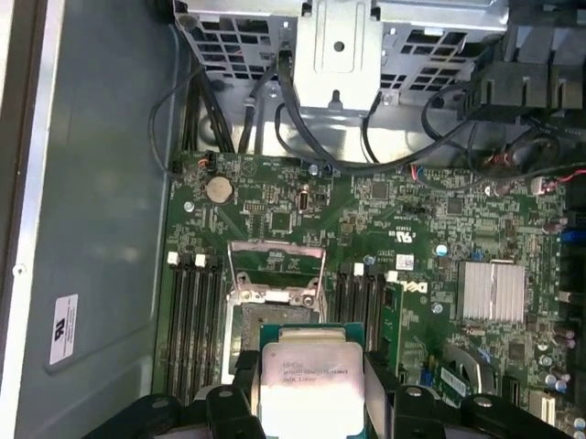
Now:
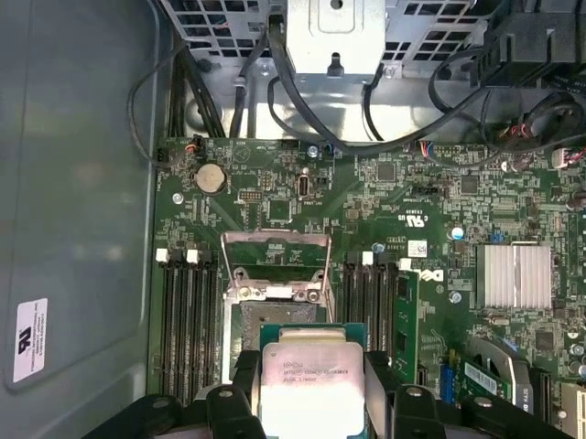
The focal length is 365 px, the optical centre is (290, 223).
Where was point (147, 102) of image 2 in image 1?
[165, 119]
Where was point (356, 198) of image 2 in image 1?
[351, 213]
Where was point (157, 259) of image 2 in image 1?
[169, 261]
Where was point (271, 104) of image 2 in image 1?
[277, 127]
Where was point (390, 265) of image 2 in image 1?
[379, 276]
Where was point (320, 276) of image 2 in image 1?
[315, 283]
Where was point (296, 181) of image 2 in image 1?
[297, 196]
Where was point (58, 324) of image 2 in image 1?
[84, 316]
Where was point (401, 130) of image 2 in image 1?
[396, 152]
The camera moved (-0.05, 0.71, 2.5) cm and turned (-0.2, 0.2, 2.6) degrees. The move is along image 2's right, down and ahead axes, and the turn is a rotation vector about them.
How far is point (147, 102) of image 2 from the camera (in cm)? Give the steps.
Match in image 1: (165, 119)
Lens distortion: small
Without the rotation = (165, 119) rotated by (0.2, -0.2, -2.6) degrees = (159, 123)
Parallax in y = 123 − 102 = 21 px
Pixels from centre = 123 − 223 = -100 px
Depth = (focal length × move down − pixels from centre × move ahead) / parallax = (365 × 0.71 − (-100) × 2.5) / 21 = (259.15 − (-250)) / 21 = 509.15 / 21 = 24.2 cm
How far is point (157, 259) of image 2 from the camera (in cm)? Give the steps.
Match in image 1: (169, 261)
Lens distortion: small
Without the rotation = (169, 261) rotated by (0.2, -0.2, -2.6) degrees = (169, 265)
Parallax in x = 169 − 157 = 12 px
Pixels from centre = 169 − 290 = -121 px
Depth = (focal length × move right − pixels from centre × move ahead) / parallax = (365 × (-0.05) − (-121) × 2.5) / 12 = (-18.25 − (-302.5)) / 12 = 284.25 / 12 = 23.7 cm
